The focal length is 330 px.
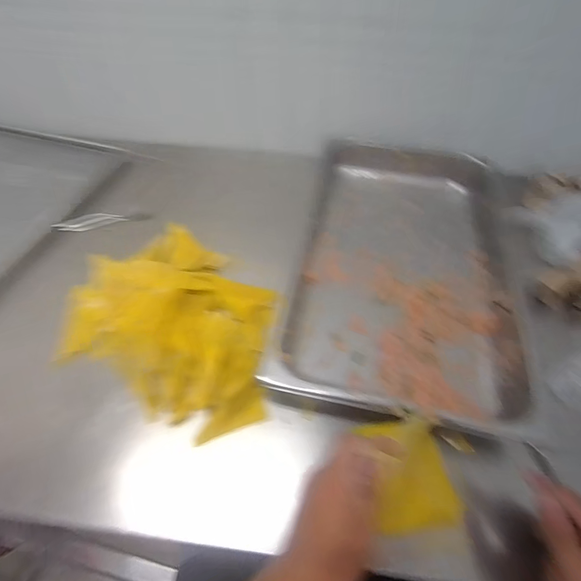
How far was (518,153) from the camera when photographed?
648mm

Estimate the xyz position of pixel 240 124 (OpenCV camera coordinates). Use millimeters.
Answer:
(-120, -396, 787)

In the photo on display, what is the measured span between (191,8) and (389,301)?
730mm

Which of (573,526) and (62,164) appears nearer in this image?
(573,526)

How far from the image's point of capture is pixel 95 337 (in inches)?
16.46

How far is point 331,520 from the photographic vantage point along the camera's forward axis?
25.2 cm

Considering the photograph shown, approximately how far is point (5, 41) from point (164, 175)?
1.297 feet

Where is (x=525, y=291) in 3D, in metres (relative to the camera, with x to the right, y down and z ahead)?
(0.380, 0.002, 0.531)

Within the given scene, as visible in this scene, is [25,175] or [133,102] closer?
[25,175]

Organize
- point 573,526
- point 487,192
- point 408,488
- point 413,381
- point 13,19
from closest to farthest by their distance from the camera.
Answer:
1. point 573,526
2. point 408,488
3. point 413,381
4. point 487,192
5. point 13,19

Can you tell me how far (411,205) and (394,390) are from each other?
0.387m

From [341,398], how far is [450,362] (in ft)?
0.567

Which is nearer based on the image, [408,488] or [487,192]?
[408,488]

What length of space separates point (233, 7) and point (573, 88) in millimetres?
645

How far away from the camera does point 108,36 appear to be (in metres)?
0.722

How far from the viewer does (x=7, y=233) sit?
0.570m

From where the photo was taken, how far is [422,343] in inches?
16.80

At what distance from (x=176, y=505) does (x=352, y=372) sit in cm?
40.1

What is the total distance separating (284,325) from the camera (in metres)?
0.415

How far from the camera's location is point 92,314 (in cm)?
44.2

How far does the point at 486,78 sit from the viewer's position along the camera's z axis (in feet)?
2.074

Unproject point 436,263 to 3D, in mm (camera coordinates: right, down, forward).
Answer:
(247, -46, 555)

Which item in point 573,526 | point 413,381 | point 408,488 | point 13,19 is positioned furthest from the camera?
point 13,19
